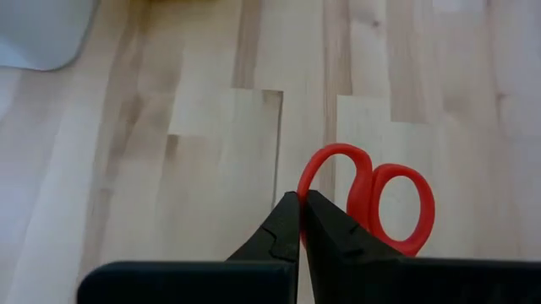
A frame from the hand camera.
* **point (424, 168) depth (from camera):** 20.9 cm
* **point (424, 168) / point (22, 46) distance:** 31.1 cm
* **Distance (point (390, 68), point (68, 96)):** 27.1 cm
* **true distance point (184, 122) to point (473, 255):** 23.6 cm
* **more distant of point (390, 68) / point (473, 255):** Point (390, 68)
